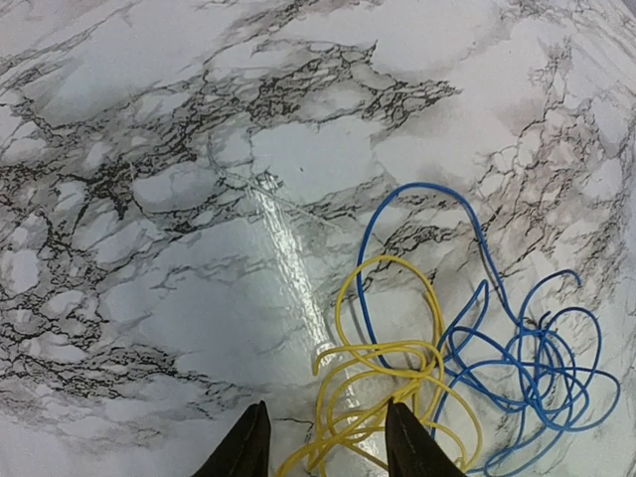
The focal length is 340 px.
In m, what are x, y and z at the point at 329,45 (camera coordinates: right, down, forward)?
(0.003, -0.113, 0.167)

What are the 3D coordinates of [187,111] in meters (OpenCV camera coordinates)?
(-0.067, -0.065, 0.146)

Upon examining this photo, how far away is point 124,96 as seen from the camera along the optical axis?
14.3 cm

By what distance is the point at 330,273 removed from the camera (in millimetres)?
140

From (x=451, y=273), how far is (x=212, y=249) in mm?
108

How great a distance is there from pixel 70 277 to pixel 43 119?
9.5cm

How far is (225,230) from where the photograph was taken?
0.137 meters

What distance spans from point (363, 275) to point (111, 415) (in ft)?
0.421

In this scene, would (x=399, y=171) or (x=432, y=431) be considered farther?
(x=399, y=171)

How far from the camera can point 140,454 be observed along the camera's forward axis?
0.365ft

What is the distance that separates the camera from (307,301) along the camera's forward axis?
137 millimetres

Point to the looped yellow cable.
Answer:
(382, 349)

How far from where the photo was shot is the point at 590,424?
14.5 cm

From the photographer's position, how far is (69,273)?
0.400 feet

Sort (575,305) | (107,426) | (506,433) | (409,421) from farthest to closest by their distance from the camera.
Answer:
(575,305) → (506,433) → (107,426) → (409,421)

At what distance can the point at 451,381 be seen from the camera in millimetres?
138

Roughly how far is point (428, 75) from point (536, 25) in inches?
6.44

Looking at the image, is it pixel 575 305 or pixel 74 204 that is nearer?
pixel 74 204
